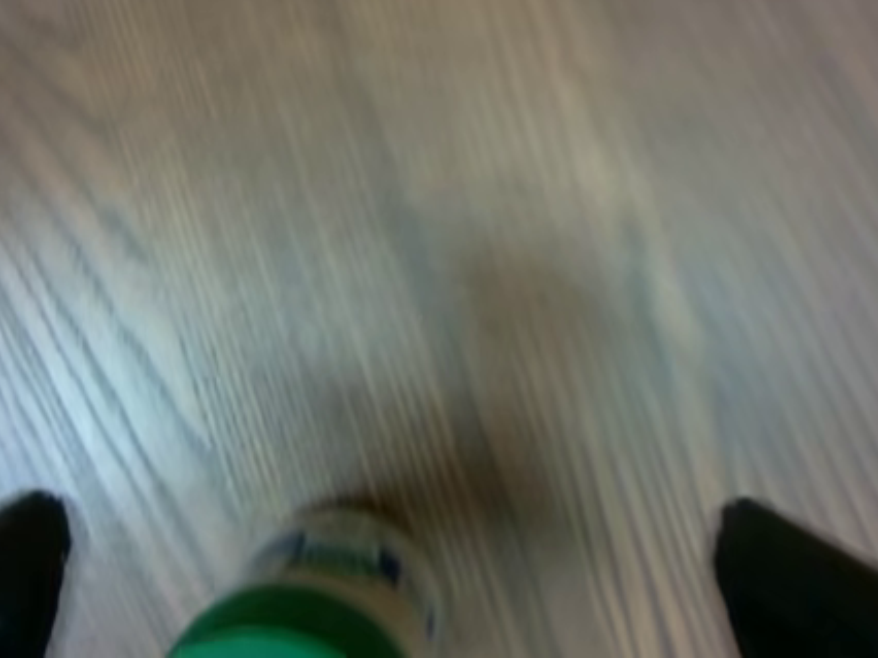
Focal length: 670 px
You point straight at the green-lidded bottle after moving 1.6 centimeters to the left and 6.0 centimeters down.
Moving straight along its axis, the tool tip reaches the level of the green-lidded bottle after 3.9 centimeters.
